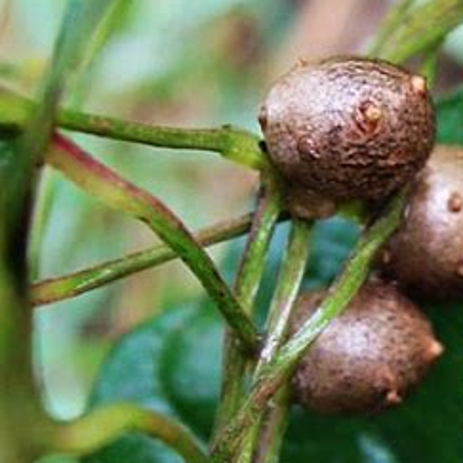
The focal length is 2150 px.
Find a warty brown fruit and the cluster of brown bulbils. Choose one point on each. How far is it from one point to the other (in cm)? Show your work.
Warty brown fruit: at (364, 353), depth ≈ 24.9 cm
Cluster of brown bulbils: at (431, 241), depth ≈ 25.5 cm
Gap across the image ≈ 1.5 cm
Depth gap = 25.5 - 24.9 = 0.6 cm
Straight-line distance = sqrt(gap across the image^2 + depth gap^2) = sqrt(1.5^2 + 0.6^2) = 1.6 cm
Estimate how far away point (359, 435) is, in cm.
29.6
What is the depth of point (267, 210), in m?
0.25
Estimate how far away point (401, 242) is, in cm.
25.6
